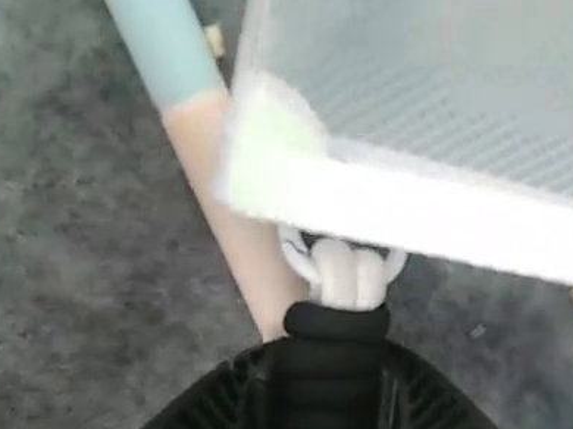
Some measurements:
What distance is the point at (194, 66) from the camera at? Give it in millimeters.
Maybe 120 mm.
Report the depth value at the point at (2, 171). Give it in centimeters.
Maybe 13 cm.
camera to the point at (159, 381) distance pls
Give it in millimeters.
It's 138 mm away.
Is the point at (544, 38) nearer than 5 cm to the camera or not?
No
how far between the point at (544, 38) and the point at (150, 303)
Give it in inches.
3 in or so.
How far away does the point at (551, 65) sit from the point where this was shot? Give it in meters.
0.11 m.
